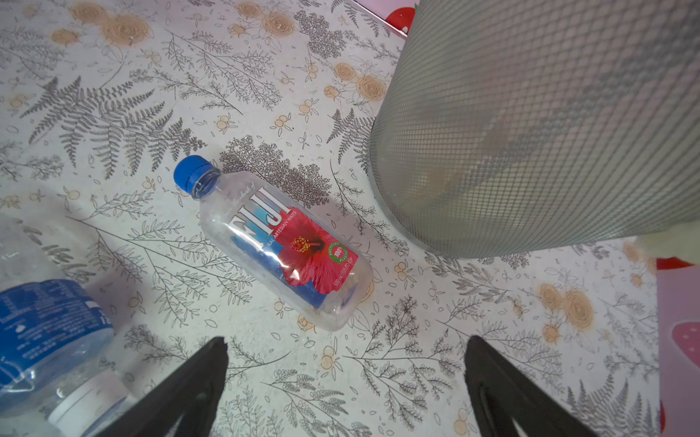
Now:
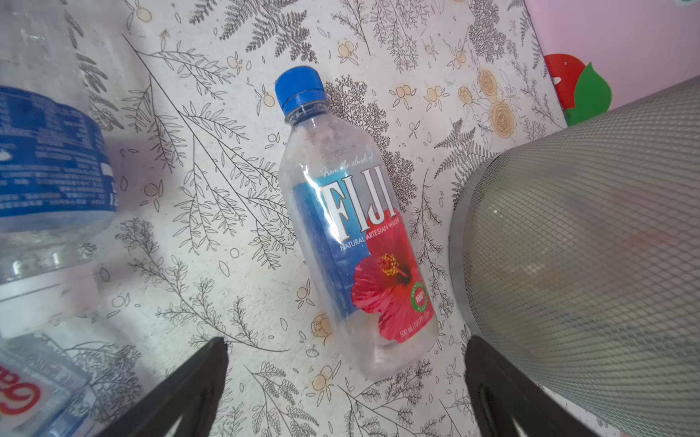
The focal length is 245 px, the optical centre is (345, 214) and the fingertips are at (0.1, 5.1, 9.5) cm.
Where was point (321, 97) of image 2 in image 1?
[207, 168]
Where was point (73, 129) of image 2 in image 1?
[57, 291]
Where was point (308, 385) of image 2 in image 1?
[319, 368]
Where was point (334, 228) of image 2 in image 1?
[250, 245]
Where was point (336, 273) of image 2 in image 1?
[272, 273]
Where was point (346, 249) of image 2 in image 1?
[267, 253]
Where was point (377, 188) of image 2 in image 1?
[266, 202]
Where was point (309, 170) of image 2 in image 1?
[220, 220]
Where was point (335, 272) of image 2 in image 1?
[271, 273]
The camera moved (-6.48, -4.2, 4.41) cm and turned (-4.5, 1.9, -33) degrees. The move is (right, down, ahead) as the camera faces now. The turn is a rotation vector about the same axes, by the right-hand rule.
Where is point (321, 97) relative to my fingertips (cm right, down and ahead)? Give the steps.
Same point in image 1: (207, 168)
Lens distortion: small
Corrected for the turn = (207, 168) rotated by (4.5, -1.9, 33) degrees = (248, 74)
Parallax in x = 248 - 321 = -73 px
Pixels from centre = 248 - 345 = -97 px
Depth = (focal length * move right - pixels from centre * move ahead) / parallax = (245 * (-6.48) - (-97) * 4.41) / (-73) = (-1587.6 - (-427.77)) / (-73) = -1159.83 / (-73) = 15.9 cm
Right of the camera: about -1.6 cm
Down from the camera: about -7.1 cm
From the fingertips = (right, down, depth) - fingertips = (-1.6, -7.1, 15.9) - (0.1, 5.1, 9.5) = (-1.7, -12.2, 6.4) cm
Would the fingertips close on that exact spot? no
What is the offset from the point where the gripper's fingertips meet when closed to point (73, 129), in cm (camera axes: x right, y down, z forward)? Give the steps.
Same point in image 1: (57, 291)
Lens distortion: small, but non-square pixels can throw off triangulation
Depth: about 11.2 cm
Right of the camera: about -12.5 cm
Down from the camera: about -3.6 cm
From the fingertips = (right, down, depth) - fingertips = (-12.5, -3.6, 11.2) - (0.1, 5.1, 9.5) = (-12.6, -8.7, 1.7) cm
Would the fingertips close on that exact spot? no
